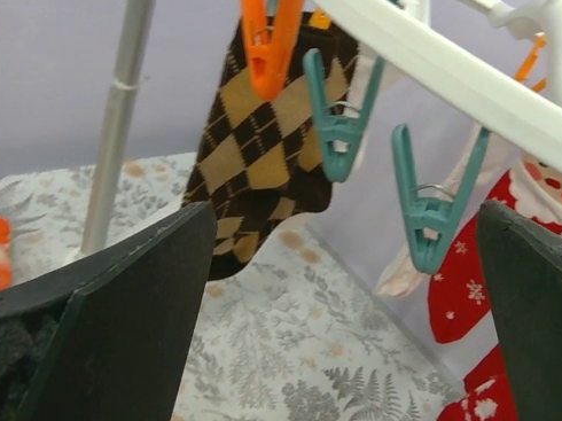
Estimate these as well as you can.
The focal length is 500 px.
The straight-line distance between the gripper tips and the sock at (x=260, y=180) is 24 cm.
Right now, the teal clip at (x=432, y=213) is 5 cm from the gripper tips.
